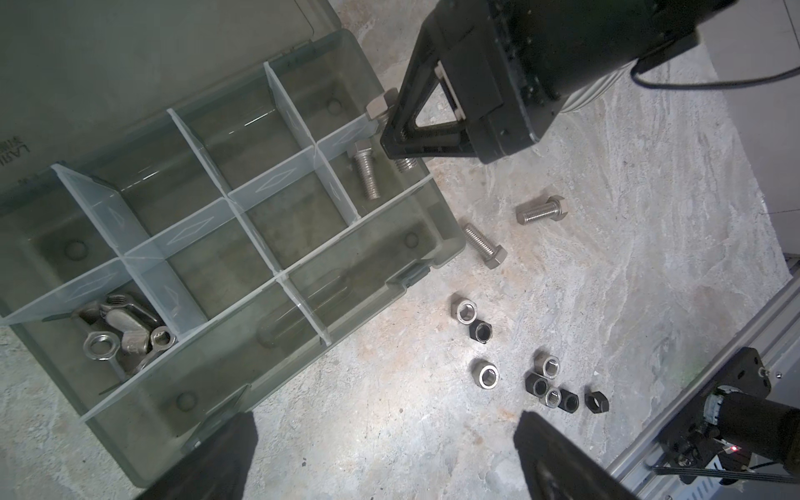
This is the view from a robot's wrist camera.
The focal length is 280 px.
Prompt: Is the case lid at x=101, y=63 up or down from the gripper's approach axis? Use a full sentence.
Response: In the gripper frame, pointing straight at the case lid at x=101, y=63 requires the gripper to move up.

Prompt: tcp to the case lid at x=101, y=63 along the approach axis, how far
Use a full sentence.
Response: The approach depth from the fingertips to the case lid at x=101, y=63 is about 21.0 cm.

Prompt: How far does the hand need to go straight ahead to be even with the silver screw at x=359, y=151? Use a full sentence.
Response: The silver screw at x=359, y=151 lies ahead of the gripper tips, along the gripper axis, by 21.0 cm.

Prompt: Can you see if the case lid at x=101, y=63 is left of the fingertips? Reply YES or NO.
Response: YES

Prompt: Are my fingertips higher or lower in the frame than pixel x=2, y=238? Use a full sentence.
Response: In the frame, the fingertips appear lower than pixel x=2, y=238.

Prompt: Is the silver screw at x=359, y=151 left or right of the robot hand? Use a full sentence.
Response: With respect to the fingers, the silver screw at x=359, y=151 is located on the left.

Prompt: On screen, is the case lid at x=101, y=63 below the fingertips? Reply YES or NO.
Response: NO.

